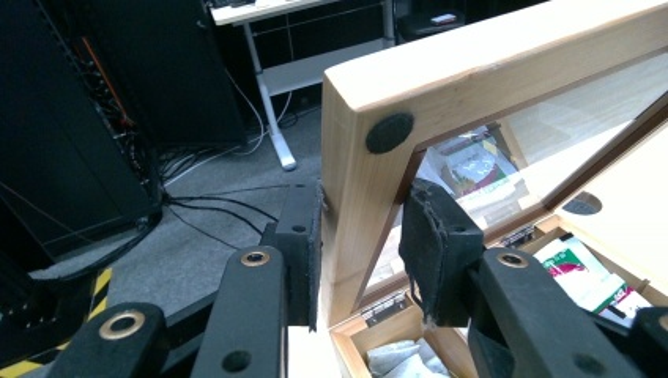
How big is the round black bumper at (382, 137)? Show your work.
Real size ≈ 1.3 cm
Opposite edges: (367, 149), (412, 115)
Apparent size = √((412 - 367)² + (149 - 115)²) = 56 px
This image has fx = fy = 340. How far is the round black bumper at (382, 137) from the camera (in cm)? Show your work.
Depth = focal length × real size / apparent size = 340 × 1.3 / 56 = 7.9 cm
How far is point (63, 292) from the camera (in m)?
1.202
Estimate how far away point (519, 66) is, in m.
0.080
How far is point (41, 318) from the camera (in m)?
1.120
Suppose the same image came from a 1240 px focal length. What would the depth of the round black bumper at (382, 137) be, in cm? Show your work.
Depth = focal length × real size / apparent size = 1240 × 1.3 / 56 = 28.8 cm
